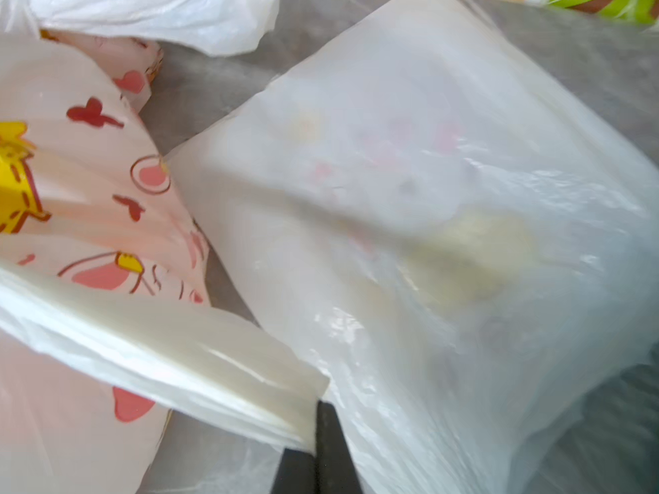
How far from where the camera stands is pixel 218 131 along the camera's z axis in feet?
1.019

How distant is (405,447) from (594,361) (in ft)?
0.430

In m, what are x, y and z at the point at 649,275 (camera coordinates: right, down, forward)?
(0.216, 0.018, 0.240)

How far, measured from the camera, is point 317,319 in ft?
0.810

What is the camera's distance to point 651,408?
22.8 centimetres

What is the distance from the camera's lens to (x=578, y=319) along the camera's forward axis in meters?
0.234

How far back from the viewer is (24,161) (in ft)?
0.499

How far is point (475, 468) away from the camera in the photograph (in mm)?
214

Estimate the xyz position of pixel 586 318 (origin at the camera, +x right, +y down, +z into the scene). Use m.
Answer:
(0.169, 0.044, 0.234)

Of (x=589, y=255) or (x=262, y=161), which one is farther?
(x=262, y=161)

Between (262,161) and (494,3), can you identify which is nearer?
(262,161)

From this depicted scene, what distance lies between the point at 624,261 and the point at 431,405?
163 mm

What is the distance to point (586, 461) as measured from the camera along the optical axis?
22.0cm

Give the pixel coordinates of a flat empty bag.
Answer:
(459,191)

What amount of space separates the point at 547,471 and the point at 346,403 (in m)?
0.127

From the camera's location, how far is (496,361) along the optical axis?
0.233 metres

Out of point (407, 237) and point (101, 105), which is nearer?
point (101, 105)

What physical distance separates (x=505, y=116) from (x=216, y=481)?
0.333 meters
